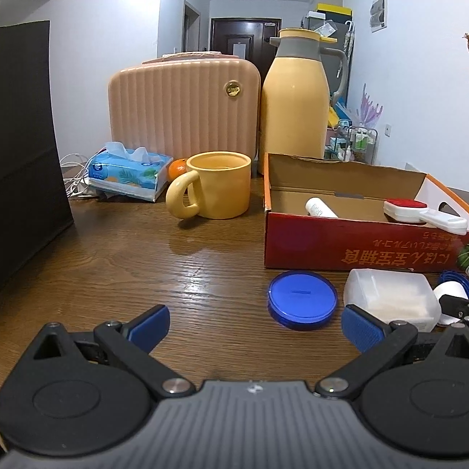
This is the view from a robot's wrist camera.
If they were exactly equal in size, which would fill less of the frame: the blue round lid at [302, 298] or the tissue pack at [115, 171]?
A) the blue round lid
B) the tissue pack
B
If the blue round lid at [302, 298] and the tissue pack at [115, 171] were both pushed leftward across the camera's view, which of the blue round lid at [302, 298] or the tissue pack at [115, 171] would be in the lead?
A) the tissue pack
B) the blue round lid
A
Flicking between left and right images of a stereo camera here, which would appear to jump more: the tissue pack at [115, 171] or the blue round lid at [302, 298]?
A) the blue round lid
B) the tissue pack
A
If the gripper were lined up over the blue round lid at [302, 298] but meant to reach the yellow mug at [218, 178], which way should it shift in the image, left or right?
A) right
B) left
B
Suppose you tipped the photo onto its side so its top edge faced right. Which of the tissue pack at [115, 171] or the blue round lid at [302, 298] would sit nearer the left edge?
A) the tissue pack
B) the blue round lid
B
Which way should the tissue pack at [115, 171] slide to reach the nearer side edge of the photo, right or left?
A) left
B) right
A
